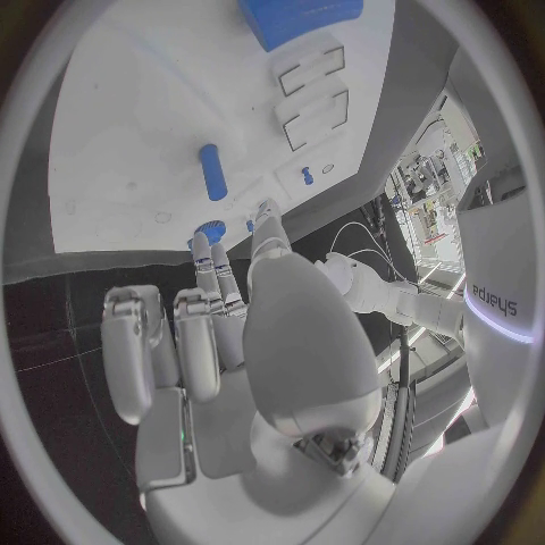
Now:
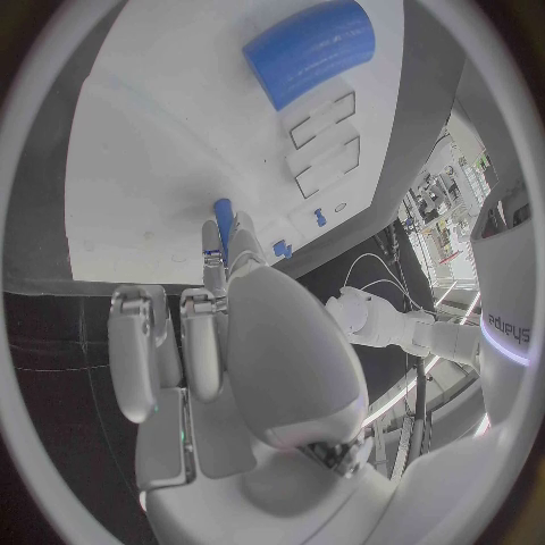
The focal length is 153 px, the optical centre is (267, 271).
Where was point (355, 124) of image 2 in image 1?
[344, 79]
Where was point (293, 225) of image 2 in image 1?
[280, 183]
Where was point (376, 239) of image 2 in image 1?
[362, 210]
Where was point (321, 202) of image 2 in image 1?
[309, 160]
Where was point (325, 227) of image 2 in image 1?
[312, 189]
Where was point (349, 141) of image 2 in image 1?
[337, 94]
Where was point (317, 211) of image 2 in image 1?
[304, 170]
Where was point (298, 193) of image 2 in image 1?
[285, 146]
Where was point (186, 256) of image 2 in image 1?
[171, 216]
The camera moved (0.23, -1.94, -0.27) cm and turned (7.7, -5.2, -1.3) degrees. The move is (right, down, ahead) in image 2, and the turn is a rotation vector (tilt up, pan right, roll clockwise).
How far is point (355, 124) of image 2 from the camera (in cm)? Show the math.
In image 1: (344, 79)
Lens distortion: too large to triangulate
Depth ≈ 10.3 cm
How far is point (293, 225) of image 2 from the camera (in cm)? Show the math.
In image 1: (280, 183)
Lens distortion: too large to triangulate
Depth ≈ 23.8 cm
